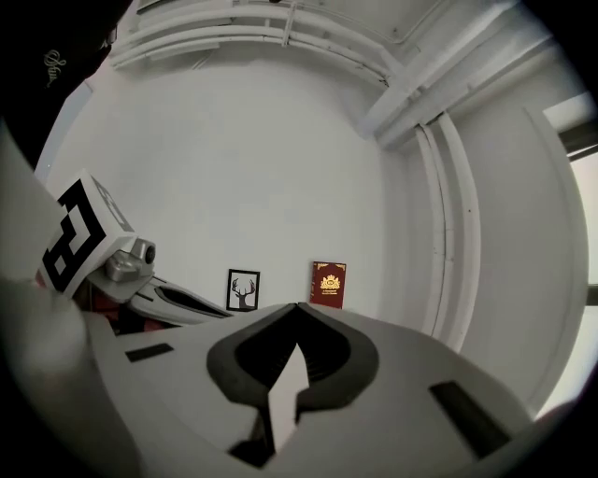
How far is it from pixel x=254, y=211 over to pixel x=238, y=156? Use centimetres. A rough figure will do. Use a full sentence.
The vector from pixel x=254, y=211 to pixel x=238, y=156 has a length of 34 centimeters.
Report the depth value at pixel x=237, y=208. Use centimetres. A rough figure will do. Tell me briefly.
The scene depth at pixel x=237, y=208 is 68 centimeters.
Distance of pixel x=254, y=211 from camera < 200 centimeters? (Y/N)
Y
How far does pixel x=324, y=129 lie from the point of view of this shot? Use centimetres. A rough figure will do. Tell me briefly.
The camera sees pixel x=324, y=129 at a depth of 85 centimeters.
